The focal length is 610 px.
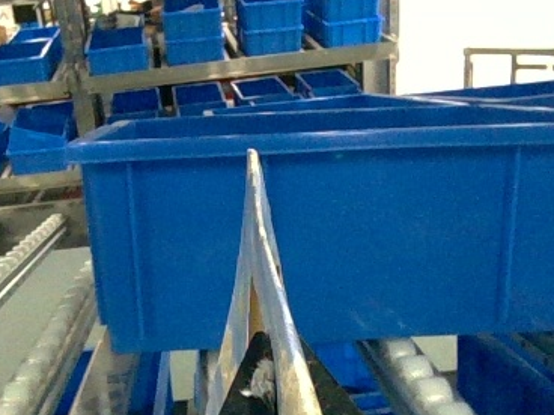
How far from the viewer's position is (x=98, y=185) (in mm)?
461

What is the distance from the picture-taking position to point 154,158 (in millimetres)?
455

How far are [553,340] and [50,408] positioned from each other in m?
0.43

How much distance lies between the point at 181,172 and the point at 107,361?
0.575 ft

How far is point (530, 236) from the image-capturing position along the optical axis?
20.12 inches

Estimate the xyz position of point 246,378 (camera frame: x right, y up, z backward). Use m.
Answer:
(-0.004, -0.023, -0.081)

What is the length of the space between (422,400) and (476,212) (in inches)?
6.14

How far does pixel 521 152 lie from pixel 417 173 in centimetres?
8.1

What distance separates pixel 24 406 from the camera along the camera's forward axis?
0.46 m

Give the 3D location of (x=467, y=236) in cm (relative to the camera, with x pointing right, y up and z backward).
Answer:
(15.2, -2.4, -50.6)

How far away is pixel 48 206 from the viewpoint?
1204 mm

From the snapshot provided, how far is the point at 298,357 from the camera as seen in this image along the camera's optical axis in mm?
84

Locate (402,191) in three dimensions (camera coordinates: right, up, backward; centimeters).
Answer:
(9.8, 1.2, -49.0)

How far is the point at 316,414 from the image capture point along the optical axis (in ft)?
0.24

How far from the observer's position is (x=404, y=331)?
1.707ft

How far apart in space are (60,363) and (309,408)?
53.1 centimetres

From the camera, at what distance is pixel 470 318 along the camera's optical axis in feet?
1.72

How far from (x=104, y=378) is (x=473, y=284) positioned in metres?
0.31
